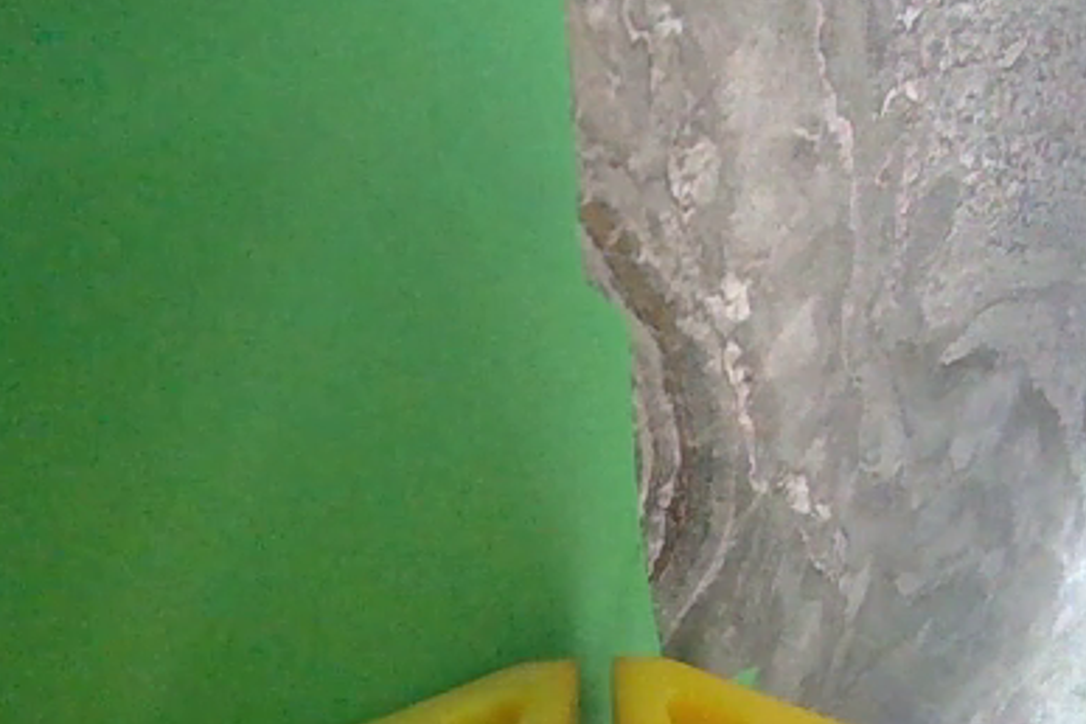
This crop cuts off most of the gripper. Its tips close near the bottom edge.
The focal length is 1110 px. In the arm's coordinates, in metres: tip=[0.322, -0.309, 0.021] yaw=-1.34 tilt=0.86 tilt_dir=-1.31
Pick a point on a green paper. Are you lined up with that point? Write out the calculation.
Green paper: pixel (82, 192)
Spot straight below the gripper: (545, 691)
Error right in the picture ≈ -0.032 m
Error up in the picture ≈ 0.054 m
Picture right, in the arm's axes = (cos(yaw), sin(yaw)) = (cos(-1.34), sin(-1.34)) = (0.229, -0.973)
Picture up, in the arm's axes = (-sin(yaw), cos(yaw)) = (0.973, 0.229)
Move = error right × picture right + error up × picture up = -0.032 × (0.229, -0.973) + 0.054 × (0.973, 0.229) = (0.045, 0.044) m
Target = tip + move = (0.322, -0.309) + (0.045, 0.044) = (0.367, -0.265) m
Length of the move = √(0.045² + 0.044²) = 0.063 m
Lined up (within 0.02 m)? 0.063 ≥ 0.02, so no
